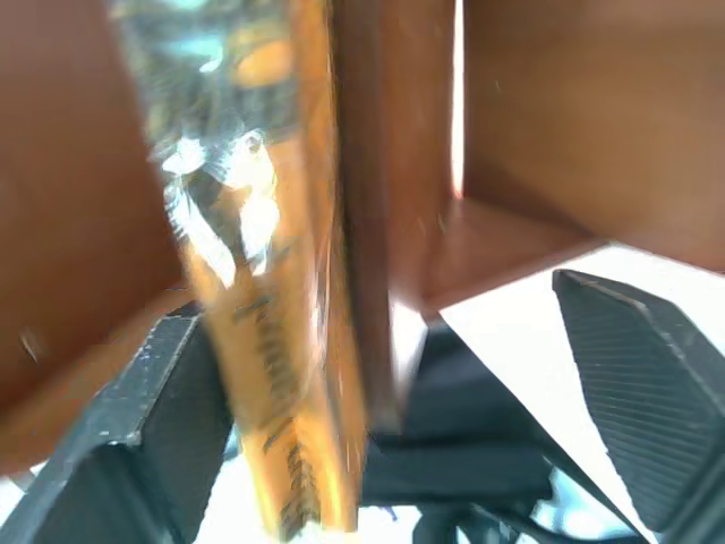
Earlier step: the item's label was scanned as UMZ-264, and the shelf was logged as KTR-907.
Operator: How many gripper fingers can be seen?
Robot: Two.
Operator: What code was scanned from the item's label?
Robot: The item's label was scanned as UMZ-264.
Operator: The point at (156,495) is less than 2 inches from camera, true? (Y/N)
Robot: N
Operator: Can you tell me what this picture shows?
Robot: A blurry close-up shows a shiny orange item with dark markings beside brown, wood-like panels, with dark ridged gripper fingers at either side.
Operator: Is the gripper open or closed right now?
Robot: It's open.
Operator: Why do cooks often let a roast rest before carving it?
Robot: Resting helps the meat hold on to its juices when it is cut.
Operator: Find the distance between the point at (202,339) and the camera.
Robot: 2.7 inches
